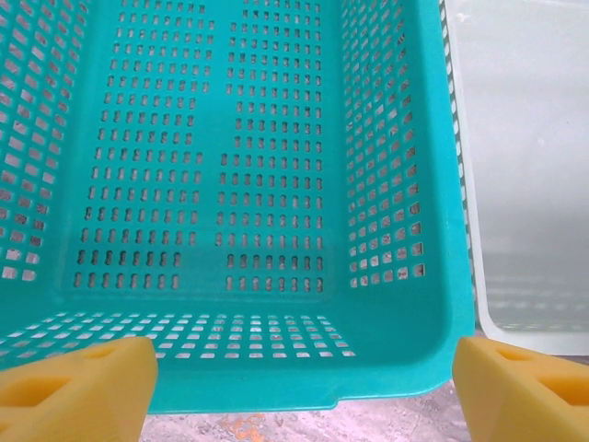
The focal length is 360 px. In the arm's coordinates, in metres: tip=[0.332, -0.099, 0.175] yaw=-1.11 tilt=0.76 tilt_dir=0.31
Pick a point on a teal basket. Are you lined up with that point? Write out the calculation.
Teal basket: pixel (230, 186)
Where the gripper would land, going straight down: (282, 347)
Offset right in the picture ≈ -0.034 m
Offset up in the picture ≈ 0.109 m
Picture right, in the arm's axes = (cos(yaw), sin(yaw)) = (cos(-1.11), sin(-1.11)) = (0.445, -0.896)
Picture up, in the arm's axes = (-sin(yaw), cos(yaw)) = (0.896, 0.445)
Move = offset right × picture right + offset up × picture up = -0.034 × (0.445, -0.896) + 0.109 × (0.896, 0.445) = (0.083, 0.079) m
Goal = tip + move = (0.332, -0.099) + (0.083, 0.079) = (0.415, -0.020) m
Length of the move = √(0.083² + 0.079²) = 0.115 m
Lined up (within 0.02 m)? 0.115 ≥ 0.02, so no
